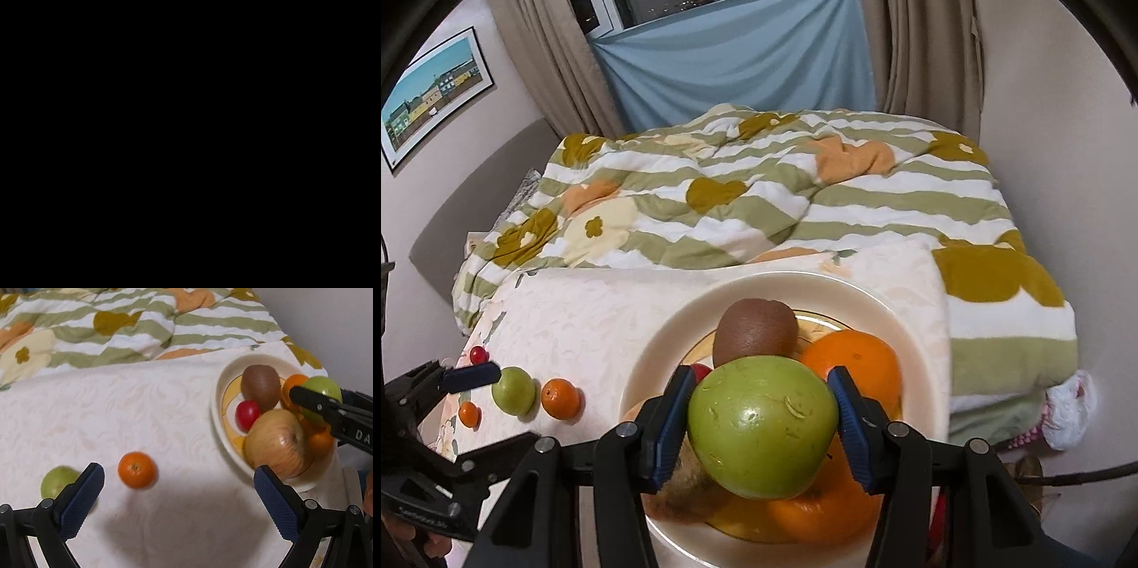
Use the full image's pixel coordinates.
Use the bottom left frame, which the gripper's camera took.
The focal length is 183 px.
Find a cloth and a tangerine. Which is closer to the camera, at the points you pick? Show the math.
Cloth: at (121, 410), depth ≈ 21.5 cm
Tangerine: at (136, 474), depth ≈ 15.5 cm
Compare the depths: 15.5 < 21.5
Closer: tangerine
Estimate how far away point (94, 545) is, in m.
0.14
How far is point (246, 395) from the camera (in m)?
0.22
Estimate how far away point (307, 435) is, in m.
0.17
